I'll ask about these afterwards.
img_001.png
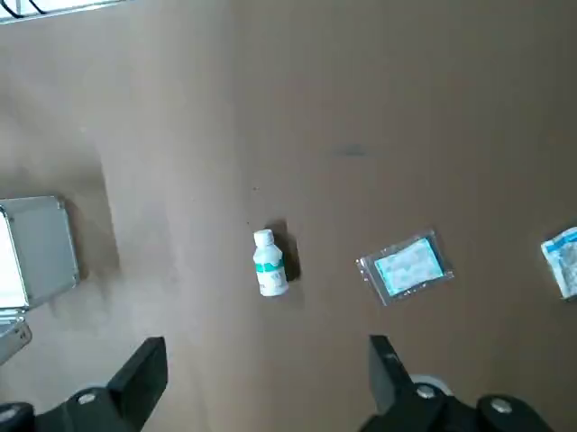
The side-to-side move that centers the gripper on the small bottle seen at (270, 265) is 0.023 m left.
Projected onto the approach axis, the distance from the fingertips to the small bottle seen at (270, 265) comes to 0.370 m.
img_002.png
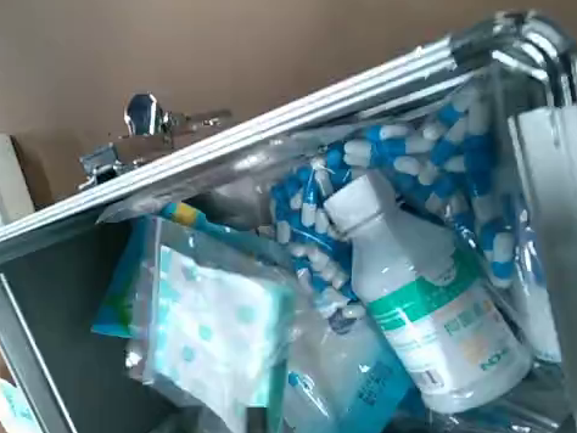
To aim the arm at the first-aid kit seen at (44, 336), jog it 0.100 m left and 0.006 m up.
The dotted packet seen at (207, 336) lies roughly 0.049 m from the fingertips.
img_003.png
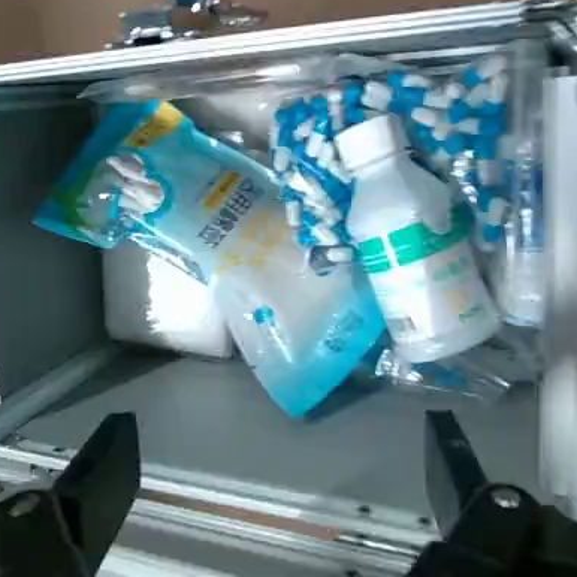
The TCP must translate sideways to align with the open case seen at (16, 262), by 0.131 m left.
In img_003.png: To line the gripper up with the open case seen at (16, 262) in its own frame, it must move 0.022 m up.
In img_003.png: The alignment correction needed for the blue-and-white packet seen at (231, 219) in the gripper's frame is 0.032 m left and 0.042 m up.
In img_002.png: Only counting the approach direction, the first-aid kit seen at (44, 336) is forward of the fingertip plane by 0.091 m.
